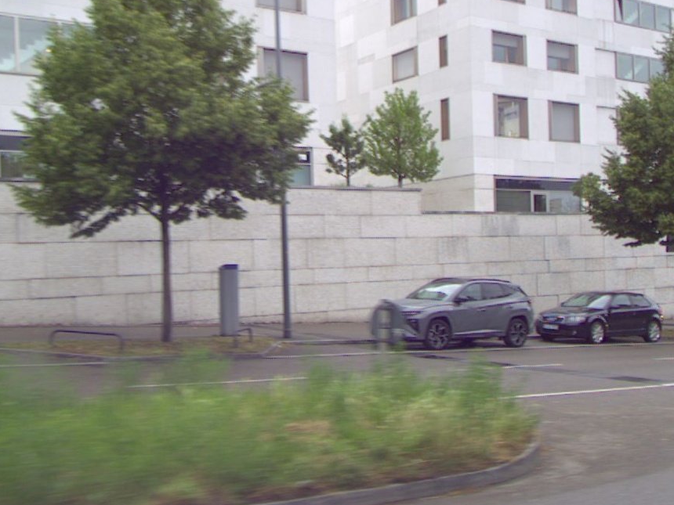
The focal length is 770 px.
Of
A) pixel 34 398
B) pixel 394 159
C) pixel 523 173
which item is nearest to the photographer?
pixel 34 398

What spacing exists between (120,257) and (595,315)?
13463 mm

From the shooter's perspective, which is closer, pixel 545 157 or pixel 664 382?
pixel 664 382

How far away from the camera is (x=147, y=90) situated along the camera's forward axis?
44.7 ft

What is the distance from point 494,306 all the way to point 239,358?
25.7ft

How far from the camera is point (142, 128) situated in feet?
46.3

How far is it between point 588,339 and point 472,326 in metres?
4.56

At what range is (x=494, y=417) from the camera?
6341mm

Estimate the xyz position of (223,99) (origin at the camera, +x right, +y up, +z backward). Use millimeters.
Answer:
(-2227, 2846, -14887)

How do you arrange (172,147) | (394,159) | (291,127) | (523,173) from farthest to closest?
1. (523,173)
2. (394,159)
3. (291,127)
4. (172,147)

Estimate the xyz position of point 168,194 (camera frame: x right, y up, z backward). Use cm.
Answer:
(-402, 132, -1807)

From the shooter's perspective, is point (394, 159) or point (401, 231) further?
point (394, 159)

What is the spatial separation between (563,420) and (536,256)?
24.5 m

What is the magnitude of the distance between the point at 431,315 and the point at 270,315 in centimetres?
726

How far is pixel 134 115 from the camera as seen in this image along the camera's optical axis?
14585mm

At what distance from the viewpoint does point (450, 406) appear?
6.88m

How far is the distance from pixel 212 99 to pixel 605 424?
912cm

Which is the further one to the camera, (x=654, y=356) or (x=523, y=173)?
(x=523, y=173)

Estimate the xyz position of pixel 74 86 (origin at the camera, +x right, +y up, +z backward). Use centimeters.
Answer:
(-523, 318, -1490)

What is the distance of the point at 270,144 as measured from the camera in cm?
1530

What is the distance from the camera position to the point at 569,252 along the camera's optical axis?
33.3 meters

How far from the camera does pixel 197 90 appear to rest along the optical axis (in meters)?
14.2

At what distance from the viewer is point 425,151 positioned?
33.8m
